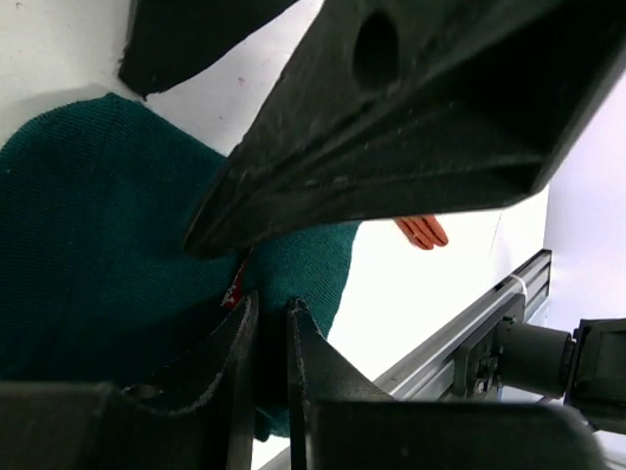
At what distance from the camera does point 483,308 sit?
17.00 inches

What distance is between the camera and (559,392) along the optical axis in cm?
40.4

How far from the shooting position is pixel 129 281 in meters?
0.129

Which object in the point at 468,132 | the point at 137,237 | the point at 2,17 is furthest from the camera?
the point at 137,237

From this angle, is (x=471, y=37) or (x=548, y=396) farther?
(x=548, y=396)

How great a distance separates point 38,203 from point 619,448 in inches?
31.70

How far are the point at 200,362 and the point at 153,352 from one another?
61mm

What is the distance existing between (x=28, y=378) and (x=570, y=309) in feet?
2.392

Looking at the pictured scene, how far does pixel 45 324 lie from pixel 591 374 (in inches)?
15.94

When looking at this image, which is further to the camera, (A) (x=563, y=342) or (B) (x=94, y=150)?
(A) (x=563, y=342)

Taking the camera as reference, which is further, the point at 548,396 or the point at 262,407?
the point at 548,396

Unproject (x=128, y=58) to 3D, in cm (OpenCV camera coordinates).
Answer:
(-4.7, -4.5, 11.7)

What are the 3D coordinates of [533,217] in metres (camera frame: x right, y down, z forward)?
(0.269, -0.021, 0.577)

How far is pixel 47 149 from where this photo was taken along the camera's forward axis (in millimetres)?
108

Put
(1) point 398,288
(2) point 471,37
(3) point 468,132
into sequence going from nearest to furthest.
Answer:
(2) point 471,37 → (3) point 468,132 → (1) point 398,288

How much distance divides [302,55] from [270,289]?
0.093m

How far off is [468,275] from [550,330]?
4.40 inches

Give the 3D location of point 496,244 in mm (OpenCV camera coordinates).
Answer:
(175, 9, 450)

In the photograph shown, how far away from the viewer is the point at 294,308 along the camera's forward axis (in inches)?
5.16

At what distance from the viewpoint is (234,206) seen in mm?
84

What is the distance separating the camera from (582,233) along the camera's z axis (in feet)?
2.139

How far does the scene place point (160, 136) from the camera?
0.130m

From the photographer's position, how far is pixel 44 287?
11.2 centimetres
